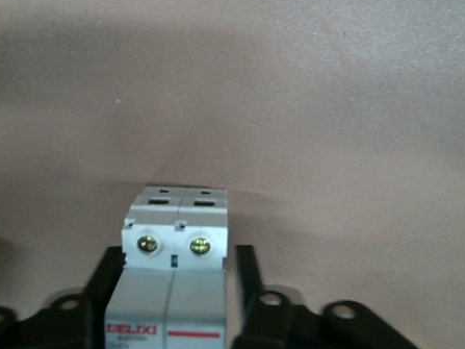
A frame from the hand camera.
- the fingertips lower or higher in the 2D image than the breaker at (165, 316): Higher.
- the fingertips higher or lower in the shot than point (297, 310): Higher.
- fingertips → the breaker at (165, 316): 1.9 inches.
